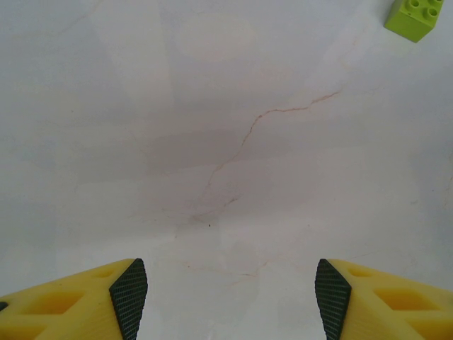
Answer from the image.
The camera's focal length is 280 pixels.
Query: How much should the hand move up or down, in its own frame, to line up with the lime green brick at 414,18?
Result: You'd move 8.6 cm up.
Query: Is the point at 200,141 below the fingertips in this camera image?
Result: No.
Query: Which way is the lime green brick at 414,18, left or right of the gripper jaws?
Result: Right, as far as I can tell.
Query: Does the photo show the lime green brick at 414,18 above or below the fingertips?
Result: In the photo, the lime green brick at 414,18 is above the fingertips.
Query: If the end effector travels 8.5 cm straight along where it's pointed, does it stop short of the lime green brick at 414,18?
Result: yes
